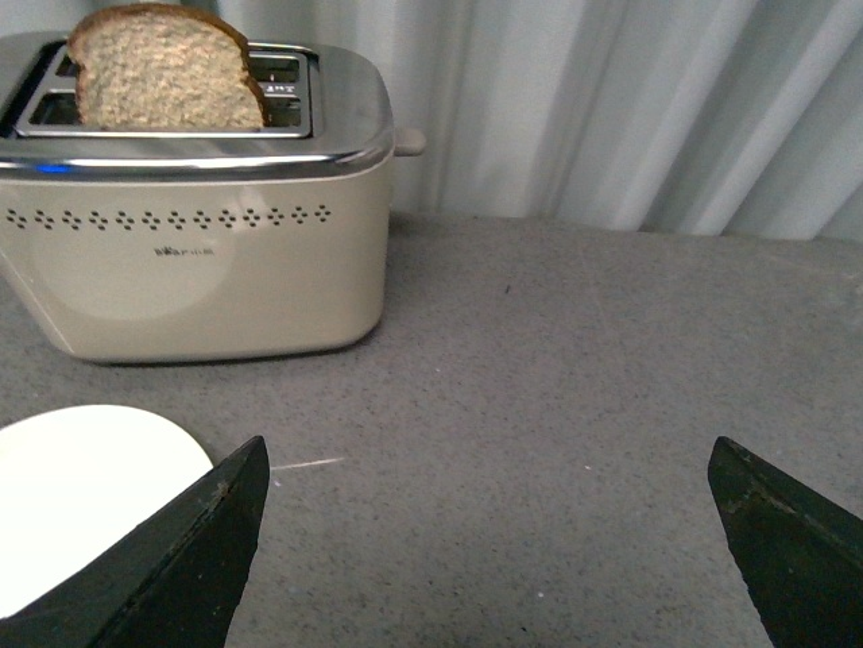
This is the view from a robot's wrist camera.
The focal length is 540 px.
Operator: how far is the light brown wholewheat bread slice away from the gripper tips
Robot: approx 295 millimeters
